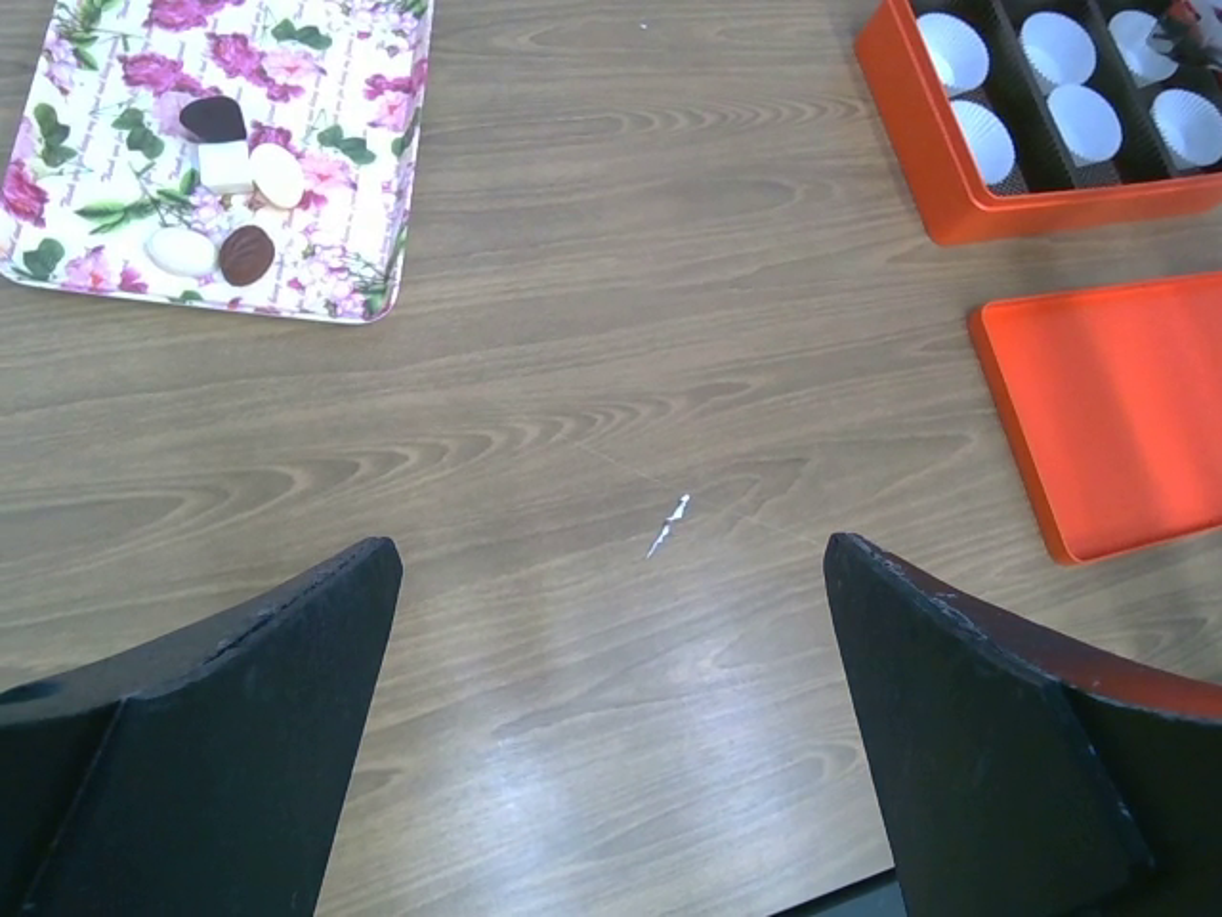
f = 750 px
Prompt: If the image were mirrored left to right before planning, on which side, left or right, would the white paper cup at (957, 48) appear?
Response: Left

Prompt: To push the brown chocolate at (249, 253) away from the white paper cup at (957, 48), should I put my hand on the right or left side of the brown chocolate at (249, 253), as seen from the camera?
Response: Right

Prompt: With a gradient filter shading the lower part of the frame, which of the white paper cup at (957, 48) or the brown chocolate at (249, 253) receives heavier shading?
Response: The brown chocolate

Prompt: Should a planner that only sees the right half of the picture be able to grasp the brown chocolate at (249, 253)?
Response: No

